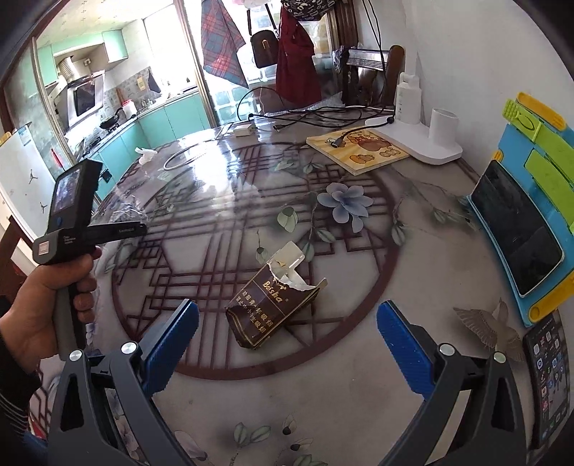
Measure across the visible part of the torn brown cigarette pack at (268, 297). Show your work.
Real span ≈ 7.5 cm
Opposite edges: (231, 330), (298, 273)
Span in pixels = √((298 - 231)² + (330 - 273)²) = 88 px
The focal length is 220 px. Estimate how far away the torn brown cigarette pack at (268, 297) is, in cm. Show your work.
Depth = focal length · real span / span in pixels = 220 · 7.5 / 88 = 18.8 cm
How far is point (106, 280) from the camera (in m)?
0.26
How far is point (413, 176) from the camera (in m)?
0.30
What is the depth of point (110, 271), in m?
0.27
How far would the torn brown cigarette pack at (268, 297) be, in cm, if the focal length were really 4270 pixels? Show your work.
Depth = focal length · real span / span in pixels = 4270 · 7.5 / 88 = 363.9 cm
